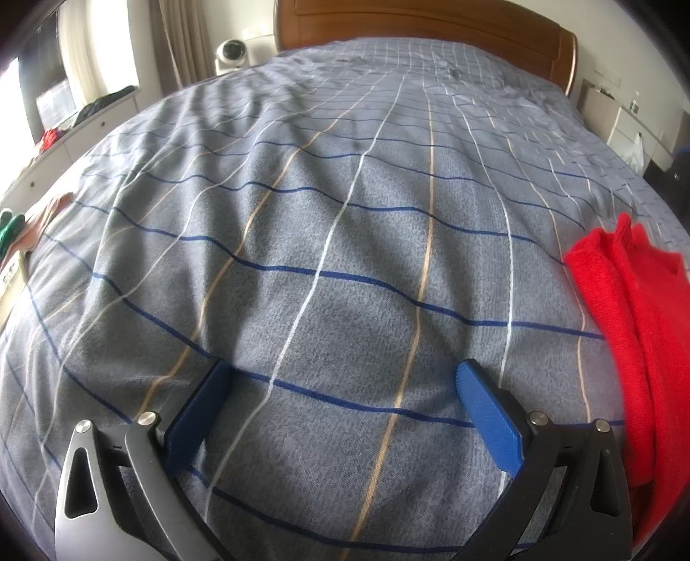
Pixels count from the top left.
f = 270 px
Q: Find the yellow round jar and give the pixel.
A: Yellow round jar not found
Q: Judging from the image, how far is the quilt seen at column 345, row 268 from point column 437, row 198? Give it in centimetres.
A: 8
Q: What is the depth value of the screws seen at column 538, row 417? Give it in centimetres.
A: 6
